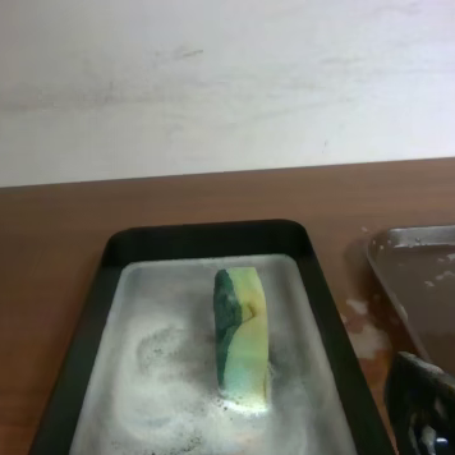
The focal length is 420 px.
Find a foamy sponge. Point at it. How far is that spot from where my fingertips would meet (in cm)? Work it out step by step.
Where the fingertips would meet: at (179, 377), depth ≈ 9.5 cm
Foamy sponge: at (240, 312), depth ≈ 29.0 cm
Forward = object depth − fingertip depth = 29.0 − 9.5 = 19.5 cm
Right of the fingertips ≈ 4.1 cm
Down from the fingertips ≈ 2.3 cm
Straight-line distance = √(forward² + right² + down²) = √(19.5² + 4.1² + 2.3²) = 20.1 cm
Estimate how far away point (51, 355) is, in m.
0.34
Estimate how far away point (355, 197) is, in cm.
51.4
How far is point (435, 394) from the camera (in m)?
0.08
